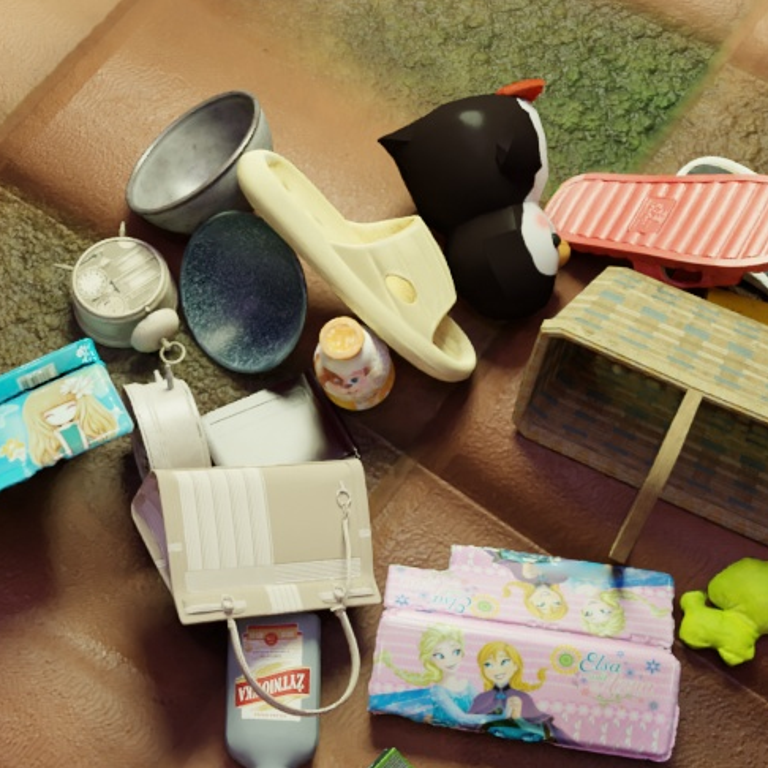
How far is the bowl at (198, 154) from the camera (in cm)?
126.9
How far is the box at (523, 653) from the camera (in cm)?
111.3
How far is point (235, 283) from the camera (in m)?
1.21
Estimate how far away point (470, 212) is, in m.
1.15
